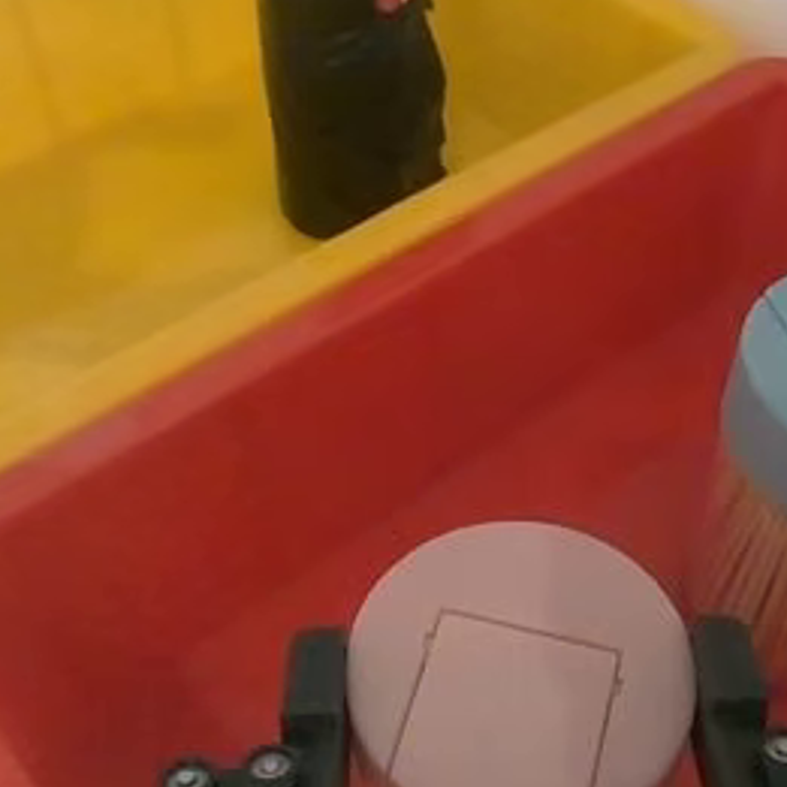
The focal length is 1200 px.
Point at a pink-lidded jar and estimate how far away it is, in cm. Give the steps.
Location: (520, 661)
Edges: (354, 725), (691, 706)
Size in the image = sqrt((691 - 354)^2 + (725 - 706)^2) = 338 px
Actual size: about 4.7 cm
Distance = focal length * actual size / size in the image = 1200 * 4.7 / 338 = 16.7 cm
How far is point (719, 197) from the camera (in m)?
0.296
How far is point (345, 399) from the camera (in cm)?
24.3
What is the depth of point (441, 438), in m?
0.277
